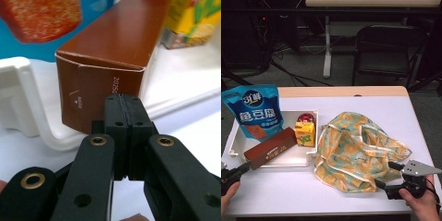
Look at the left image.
In the comparison between the white tray located at x=4, y=78 and pixel x=191, y=206, the closer to the camera is pixel x=191, y=206.
In the comparison between pixel x=61, y=57 and pixel x=138, y=150, the closer to the camera is pixel x=138, y=150.
In the comparison between the brown box located at x=114, y=55 and pixel x=179, y=18, the closer to the camera is the brown box located at x=114, y=55.
